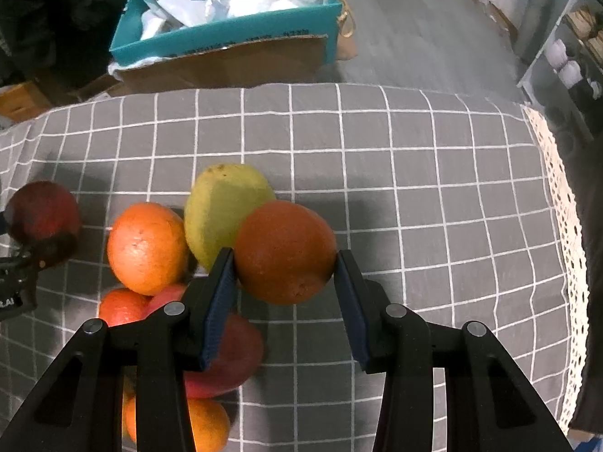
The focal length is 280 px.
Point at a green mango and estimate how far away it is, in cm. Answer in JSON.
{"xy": [220, 211], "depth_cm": 15.0}
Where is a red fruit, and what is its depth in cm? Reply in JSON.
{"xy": [229, 357], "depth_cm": 12.0}
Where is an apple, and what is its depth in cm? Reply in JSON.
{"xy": [44, 216], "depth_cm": 13.8}
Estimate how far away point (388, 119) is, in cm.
21.6
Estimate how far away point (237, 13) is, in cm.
35.1
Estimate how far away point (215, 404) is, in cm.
12.9
